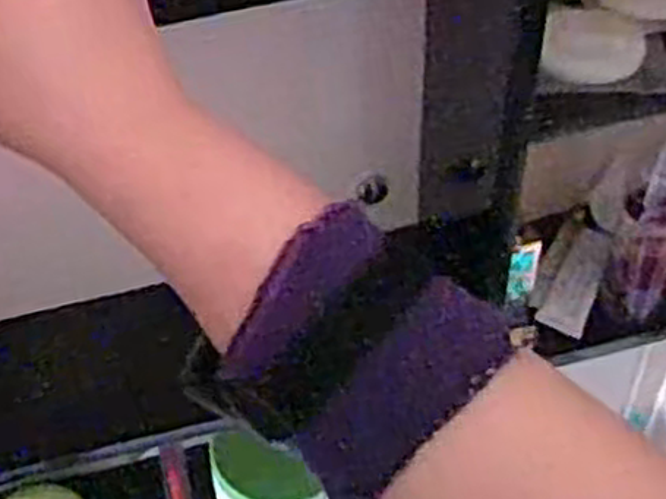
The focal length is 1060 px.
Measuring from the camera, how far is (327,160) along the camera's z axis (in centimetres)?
63.1

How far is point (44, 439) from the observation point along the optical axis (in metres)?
0.73

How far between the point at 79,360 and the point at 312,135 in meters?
0.25

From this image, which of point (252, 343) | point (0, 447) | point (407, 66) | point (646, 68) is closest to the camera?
point (252, 343)

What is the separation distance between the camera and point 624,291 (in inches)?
24.78

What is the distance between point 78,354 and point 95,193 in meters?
0.42

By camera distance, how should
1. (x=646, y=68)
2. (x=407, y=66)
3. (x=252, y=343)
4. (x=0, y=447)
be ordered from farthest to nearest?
(x=0, y=447), (x=407, y=66), (x=646, y=68), (x=252, y=343)

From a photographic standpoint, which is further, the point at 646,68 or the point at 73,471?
the point at 73,471

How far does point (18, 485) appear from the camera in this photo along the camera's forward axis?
2.394ft

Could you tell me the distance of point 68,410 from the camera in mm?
735

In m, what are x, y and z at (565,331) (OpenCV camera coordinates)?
(0.139, 0.049, 0.638)

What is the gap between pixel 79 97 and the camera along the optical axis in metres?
0.33

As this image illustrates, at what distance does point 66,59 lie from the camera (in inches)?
12.90

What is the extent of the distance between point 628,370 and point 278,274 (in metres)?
0.65

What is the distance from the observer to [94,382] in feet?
2.42

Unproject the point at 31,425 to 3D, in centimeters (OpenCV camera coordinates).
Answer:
(-21.1, 12.3, 73.1)

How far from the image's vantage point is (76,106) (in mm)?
331

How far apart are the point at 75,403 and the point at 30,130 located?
0.43 m

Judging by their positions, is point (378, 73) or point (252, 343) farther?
point (378, 73)

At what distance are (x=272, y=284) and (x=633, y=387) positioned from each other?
25.85 inches

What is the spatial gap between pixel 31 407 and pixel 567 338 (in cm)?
36.9

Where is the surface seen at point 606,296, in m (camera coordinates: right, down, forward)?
(0.164, 0.028, 0.638)

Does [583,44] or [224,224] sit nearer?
[224,224]
